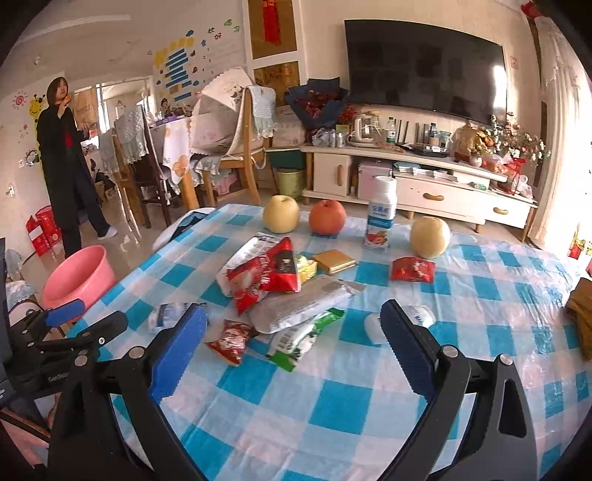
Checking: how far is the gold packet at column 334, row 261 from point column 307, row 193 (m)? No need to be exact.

1.30 m.

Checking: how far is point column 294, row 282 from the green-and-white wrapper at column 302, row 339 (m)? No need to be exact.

0.08 m.

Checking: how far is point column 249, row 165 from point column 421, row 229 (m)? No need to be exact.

1.31 m.

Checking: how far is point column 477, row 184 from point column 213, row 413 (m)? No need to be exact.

1.65 m.

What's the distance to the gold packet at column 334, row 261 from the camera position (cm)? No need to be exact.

37 cm.

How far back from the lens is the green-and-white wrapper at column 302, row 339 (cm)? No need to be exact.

24 cm.

